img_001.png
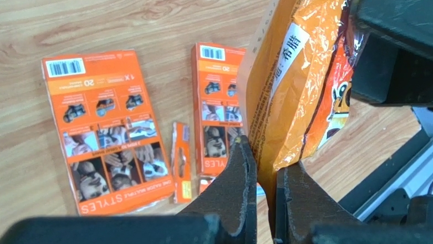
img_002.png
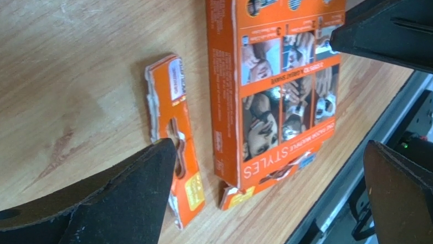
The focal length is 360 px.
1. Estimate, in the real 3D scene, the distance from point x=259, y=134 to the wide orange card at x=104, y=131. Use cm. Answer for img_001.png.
31.9
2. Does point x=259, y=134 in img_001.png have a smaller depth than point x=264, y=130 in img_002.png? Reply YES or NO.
YES
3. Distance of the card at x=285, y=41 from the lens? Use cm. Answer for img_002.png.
19.8
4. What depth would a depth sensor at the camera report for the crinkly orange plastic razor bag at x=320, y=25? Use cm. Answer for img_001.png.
10.4
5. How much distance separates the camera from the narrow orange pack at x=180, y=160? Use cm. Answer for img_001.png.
45.2
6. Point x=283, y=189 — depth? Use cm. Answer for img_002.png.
28.8
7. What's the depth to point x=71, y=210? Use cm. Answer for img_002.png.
8.4
